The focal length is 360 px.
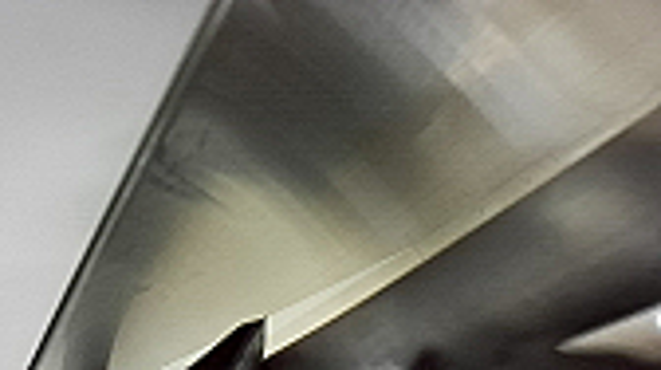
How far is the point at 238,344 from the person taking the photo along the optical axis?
0.318 ft

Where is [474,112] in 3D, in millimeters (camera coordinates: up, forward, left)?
(48, 237, -96)

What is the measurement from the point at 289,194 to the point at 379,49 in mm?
119

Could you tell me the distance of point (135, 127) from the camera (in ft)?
0.482

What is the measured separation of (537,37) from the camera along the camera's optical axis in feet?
0.642

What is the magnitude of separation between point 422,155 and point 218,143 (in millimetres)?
150

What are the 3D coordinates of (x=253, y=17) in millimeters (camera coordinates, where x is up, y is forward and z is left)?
(60, 128, 27)

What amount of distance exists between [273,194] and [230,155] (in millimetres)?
57

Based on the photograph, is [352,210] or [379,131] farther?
[352,210]

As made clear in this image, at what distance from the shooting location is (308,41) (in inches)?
5.75

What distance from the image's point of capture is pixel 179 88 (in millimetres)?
140

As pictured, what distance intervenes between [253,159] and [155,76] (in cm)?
7.6

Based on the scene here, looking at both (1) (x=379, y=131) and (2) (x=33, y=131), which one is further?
(1) (x=379, y=131)

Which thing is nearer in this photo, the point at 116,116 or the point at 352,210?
the point at 116,116

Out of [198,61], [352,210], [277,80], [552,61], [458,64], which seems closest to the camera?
[198,61]

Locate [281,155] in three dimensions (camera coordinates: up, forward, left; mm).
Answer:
(17, 206, 28)

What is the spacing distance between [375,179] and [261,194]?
8.8 centimetres

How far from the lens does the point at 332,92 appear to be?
0.578 ft

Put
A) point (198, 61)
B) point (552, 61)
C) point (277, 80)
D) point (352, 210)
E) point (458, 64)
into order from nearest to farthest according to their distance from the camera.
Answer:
point (198, 61), point (277, 80), point (458, 64), point (552, 61), point (352, 210)

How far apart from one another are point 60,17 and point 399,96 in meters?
0.148

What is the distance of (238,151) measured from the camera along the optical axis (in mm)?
188

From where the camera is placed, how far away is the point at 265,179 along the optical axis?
0.221m

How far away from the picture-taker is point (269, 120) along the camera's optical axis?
0.584 ft
